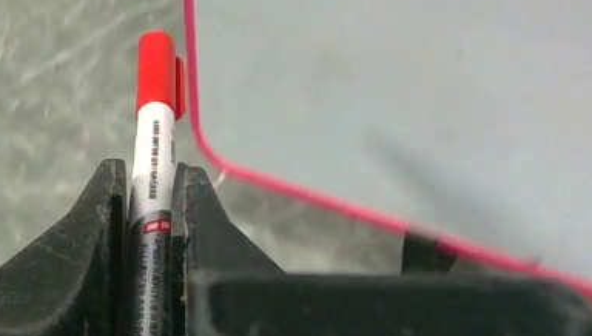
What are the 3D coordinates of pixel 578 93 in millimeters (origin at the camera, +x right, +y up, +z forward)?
(94, 26, 241)

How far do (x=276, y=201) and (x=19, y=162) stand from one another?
0.19 meters

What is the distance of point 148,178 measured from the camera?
147 millimetres

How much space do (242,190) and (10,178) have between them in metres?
0.17

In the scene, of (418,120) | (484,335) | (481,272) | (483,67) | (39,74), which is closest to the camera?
(484,335)

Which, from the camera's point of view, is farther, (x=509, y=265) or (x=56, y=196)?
(x=56, y=196)

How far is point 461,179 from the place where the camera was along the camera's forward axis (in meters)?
0.28

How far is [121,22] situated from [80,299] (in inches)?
16.69

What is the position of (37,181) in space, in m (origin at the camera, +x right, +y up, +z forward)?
(-0.169, -0.009, 0.421)

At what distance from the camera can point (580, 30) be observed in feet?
0.76

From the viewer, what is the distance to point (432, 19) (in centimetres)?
25.6

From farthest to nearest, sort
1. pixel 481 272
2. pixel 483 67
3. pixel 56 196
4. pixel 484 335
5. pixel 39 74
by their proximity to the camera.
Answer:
pixel 39 74 > pixel 56 196 > pixel 481 272 > pixel 483 67 > pixel 484 335

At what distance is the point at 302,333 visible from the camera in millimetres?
34

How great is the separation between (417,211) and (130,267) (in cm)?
19.4

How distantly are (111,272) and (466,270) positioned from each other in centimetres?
22.3

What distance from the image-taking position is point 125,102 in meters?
0.43

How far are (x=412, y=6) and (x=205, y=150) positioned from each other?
137mm

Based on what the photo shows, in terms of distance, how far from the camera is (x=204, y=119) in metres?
0.34

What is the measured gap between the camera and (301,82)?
299 mm

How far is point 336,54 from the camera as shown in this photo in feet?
0.93

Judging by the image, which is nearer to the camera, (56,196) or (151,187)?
(151,187)

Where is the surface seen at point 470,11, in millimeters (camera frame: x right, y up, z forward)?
(62, 57, 248)
